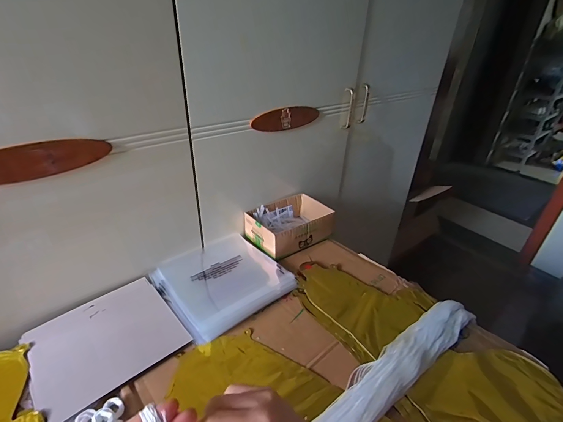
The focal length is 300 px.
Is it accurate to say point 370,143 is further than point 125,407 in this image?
Yes

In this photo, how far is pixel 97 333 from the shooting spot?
1.606 feet

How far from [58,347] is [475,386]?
0.637 metres

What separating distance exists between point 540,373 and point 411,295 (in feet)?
0.713

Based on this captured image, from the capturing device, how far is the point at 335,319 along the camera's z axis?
540mm

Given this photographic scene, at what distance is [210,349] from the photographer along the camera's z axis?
48.4 centimetres

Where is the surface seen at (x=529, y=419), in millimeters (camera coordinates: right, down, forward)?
(352, 296, 429)

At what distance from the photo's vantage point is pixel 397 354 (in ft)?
1.519

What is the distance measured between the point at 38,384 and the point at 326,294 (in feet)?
1.528

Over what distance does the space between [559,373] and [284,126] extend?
2.328 m

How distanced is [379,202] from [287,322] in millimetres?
969

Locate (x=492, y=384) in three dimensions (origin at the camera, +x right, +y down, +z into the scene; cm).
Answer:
(31.8, 26.2, 45.7)

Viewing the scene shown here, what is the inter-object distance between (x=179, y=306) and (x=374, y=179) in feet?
3.405

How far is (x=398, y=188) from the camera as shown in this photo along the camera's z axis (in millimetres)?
1310

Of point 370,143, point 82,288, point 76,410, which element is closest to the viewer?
point 76,410

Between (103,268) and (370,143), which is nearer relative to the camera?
(103,268)

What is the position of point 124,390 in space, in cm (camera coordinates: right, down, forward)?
(-21.8, 24.9, 42.1)

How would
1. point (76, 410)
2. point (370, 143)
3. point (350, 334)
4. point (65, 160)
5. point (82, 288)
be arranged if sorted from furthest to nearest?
point (370, 143) → point (82, 288) → point (350, 334) → point (65, 160) → point (76, 410)

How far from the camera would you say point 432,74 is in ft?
3.353

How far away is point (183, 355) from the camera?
0.473 meters

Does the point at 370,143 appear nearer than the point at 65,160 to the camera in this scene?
No

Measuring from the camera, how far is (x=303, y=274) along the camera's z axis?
25.16 inches

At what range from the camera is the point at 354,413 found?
397 millimetres
